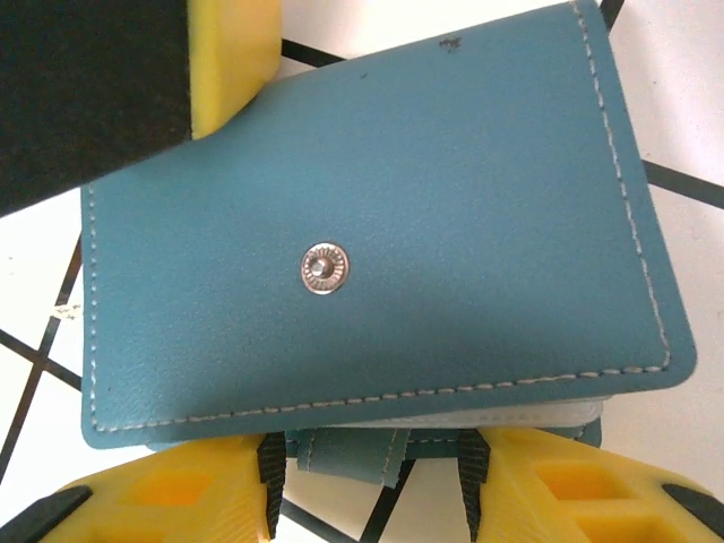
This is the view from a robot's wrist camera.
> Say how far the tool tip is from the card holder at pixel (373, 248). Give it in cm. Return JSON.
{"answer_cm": 4.3}
